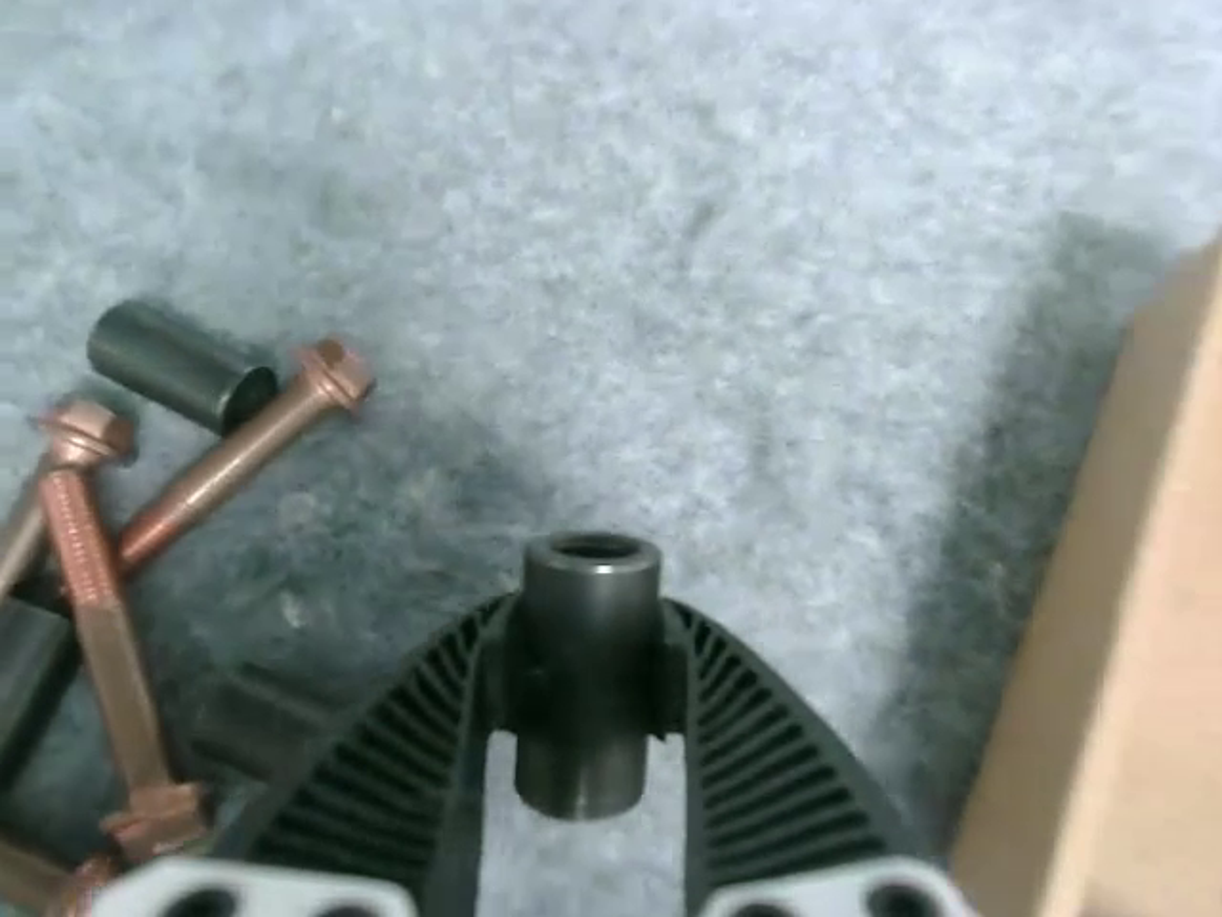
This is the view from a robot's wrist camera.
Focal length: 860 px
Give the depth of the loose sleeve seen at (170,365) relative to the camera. Somewhere near 0.177 meters.
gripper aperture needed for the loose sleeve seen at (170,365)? Around 0.018 meters, I'd say.
